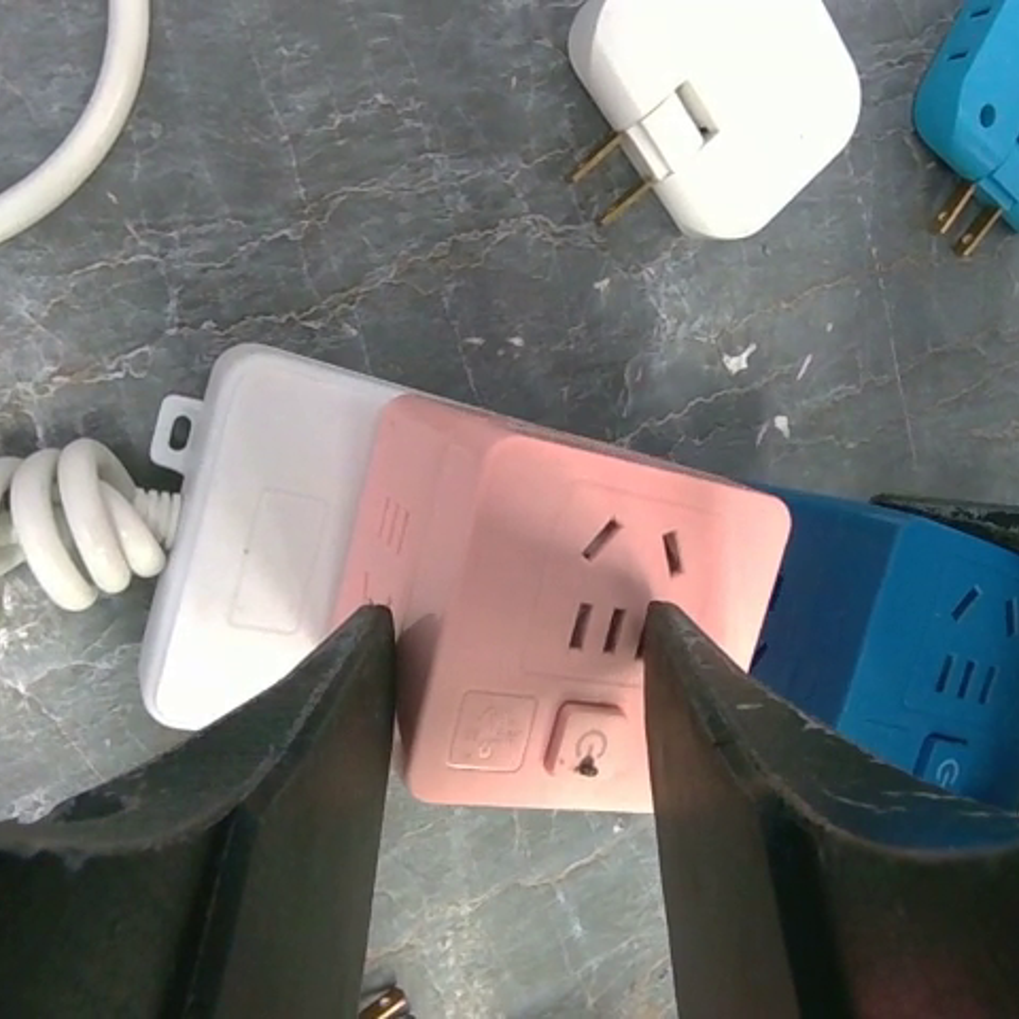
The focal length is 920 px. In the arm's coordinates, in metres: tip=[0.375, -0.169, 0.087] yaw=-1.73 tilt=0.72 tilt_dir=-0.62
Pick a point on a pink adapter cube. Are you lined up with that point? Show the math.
Pink adapter cube: at (529, 531)
Going straight down, the gripper lands at: (516, 627)
Offset right in the image ≈ -0.001 m
Offset up in the image ≈ 0.018 m
Image right, in the arm's axes = (cos(yaw), sin(yaw)) = (cos(-1.73), sin(-1.73)) = (-0.159, -0.987)
Image up, in the arm's axes = (-sin(yaw), cos(yaw)) = (0.987, -0.159)
Move = offset right * image right + offset up * image up = -0.001 * (-0.159, -0.987) + 0.018 * (0.987, -0.159) = (0.018, -0.002) m
Target = tip + move = (0.375, -0.169) + (0.018, -0.002) = (0.393, -0.171) m
Distance to move = sqrt(0.018^2 + (-0.002)^2) = 0.018 m
Lined up (within 0.02 m)? 0.018 < 0.02, so yes
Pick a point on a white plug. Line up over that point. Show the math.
White plug: at (722, 85)
Going straight down, the gripper lands at: (516, 627)
Offset right in the image ≈ 0.076 m
Offset up in the image ≈ 0.097 m
Image right, in the arm's axes = (cos(yaw), sin(yaw)) = (cos(-1.73), sin(-1.73)) = (-0.159, -0.987)
Image up, in the arm's axes = (-sin(yaw), cos(yaw)) = (0.987, -0.159)
Move = offset right * image right + offset up * image up = 0.076 * (-0.159, -0.987) + 0.097 * (0.987, -0.159) = (0.084, -0.090) m
Target = tip + move = (0.375, -0.169) + (0.084, -0.090) = (0.459, -0.259) m
Distance to move = sqrt(0.084^2 + (-0.090)^2) = 0.123 m
Lined up before the move (within 0.02 m)? 0.123 >= 0.02, so no
